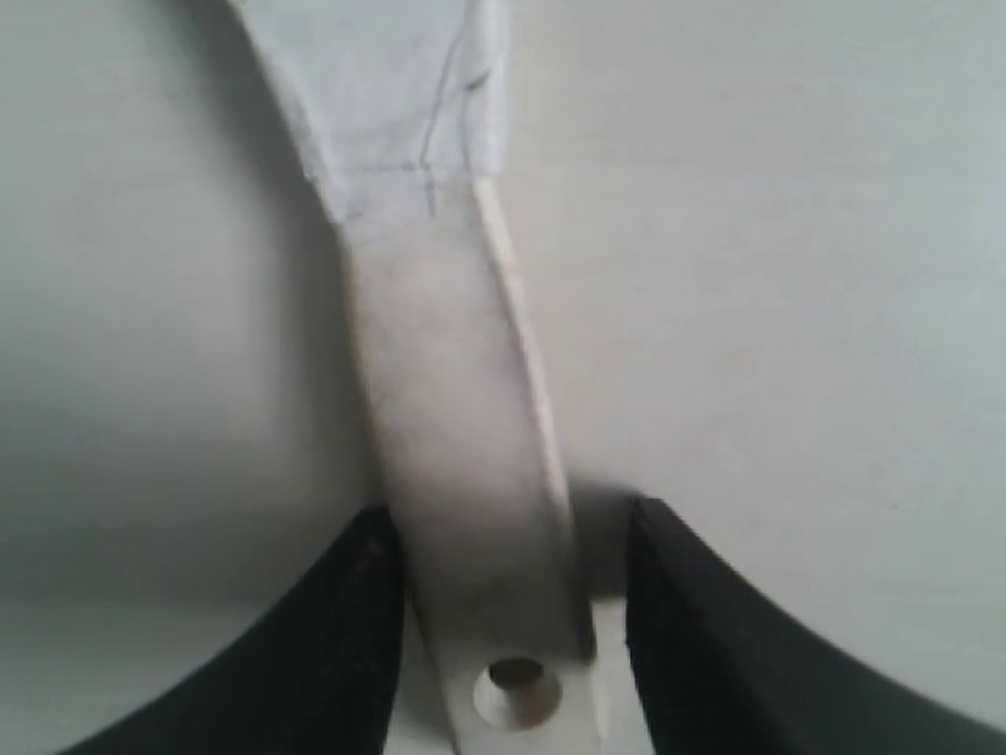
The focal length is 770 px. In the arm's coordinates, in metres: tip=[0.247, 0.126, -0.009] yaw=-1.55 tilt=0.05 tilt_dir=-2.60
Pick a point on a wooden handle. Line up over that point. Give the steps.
Wooden handle: at (458, 409)
Going straight down, the gripper lands at: (510, 566)
Gap right in the picture ~ -0.008 m
Gap up in the picture ~ 0.031 m
Picture right, in the arm's axes = (cos(yaw), sin(yaw)) = (cos(-1.55), sin(-1.55)) = (0.021, -1.000)
Picture up, in the arm's axes = (-sin(yaw), cos(yaw)) = (1.000, 0.021)
Move = gap right * picture right + gap up * picture up = -0.008 * (0.021, -1.000) + 0.031 * (1.000, 0.021) = (0.031, 0.009) m
Goal = tip + move = (0.247, 0.126) + (0.031, 0.009) = (0.278, 0.135) m
Distance to move = sqrt(0.031**2 + 0.009**2) = 0.032 m
Lined up to begin with (within 0.02 m)? 0.032 >= 0.02, so no
